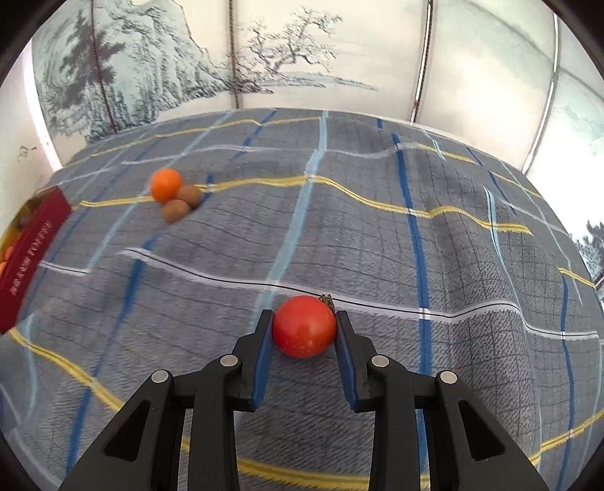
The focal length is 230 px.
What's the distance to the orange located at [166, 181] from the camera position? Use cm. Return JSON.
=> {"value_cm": 19.2}
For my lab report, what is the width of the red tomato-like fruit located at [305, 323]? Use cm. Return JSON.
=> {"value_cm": 3.0}
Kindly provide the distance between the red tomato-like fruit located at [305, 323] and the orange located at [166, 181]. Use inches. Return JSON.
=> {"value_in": 7.6}
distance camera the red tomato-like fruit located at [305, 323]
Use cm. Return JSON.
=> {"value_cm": 10.3}
